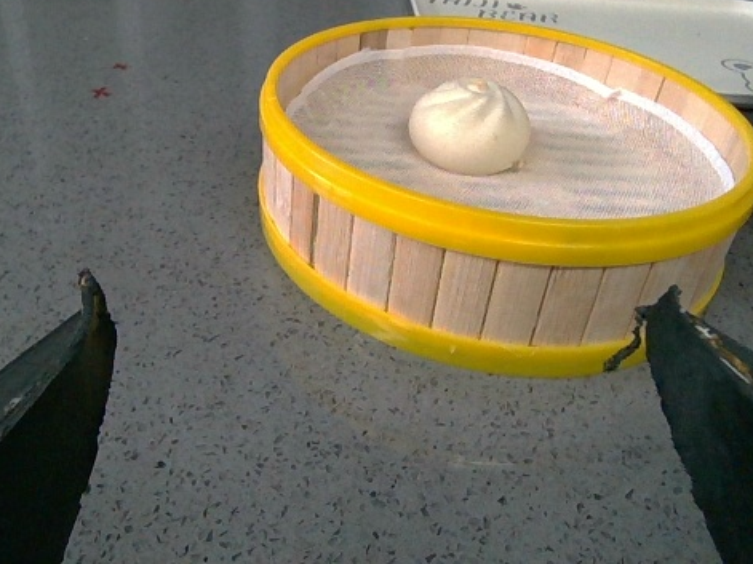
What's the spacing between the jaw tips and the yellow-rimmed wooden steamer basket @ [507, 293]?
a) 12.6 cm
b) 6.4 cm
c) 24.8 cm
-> a
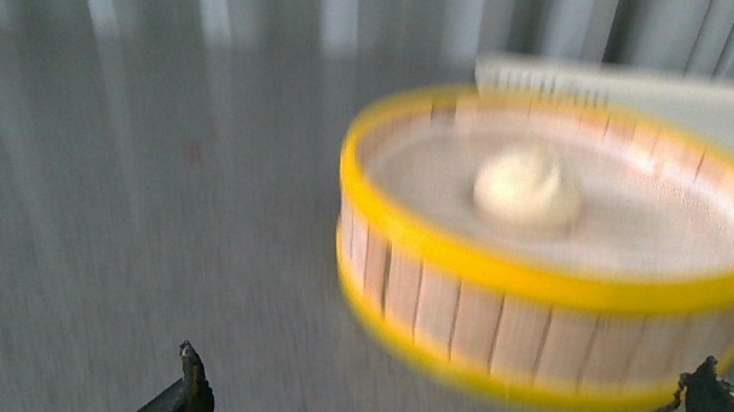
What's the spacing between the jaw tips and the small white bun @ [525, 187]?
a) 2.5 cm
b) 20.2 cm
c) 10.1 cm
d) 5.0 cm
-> b
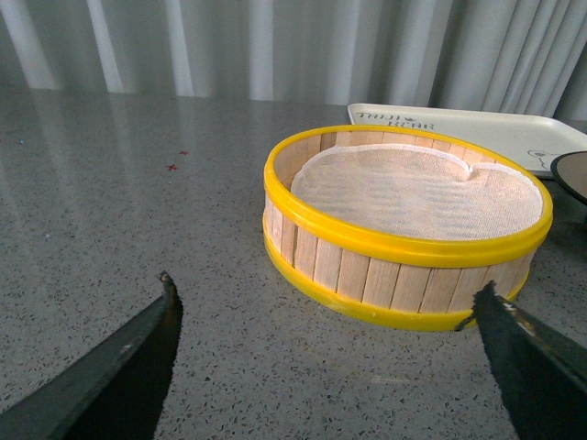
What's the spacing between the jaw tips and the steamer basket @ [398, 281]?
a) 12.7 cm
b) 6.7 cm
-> a
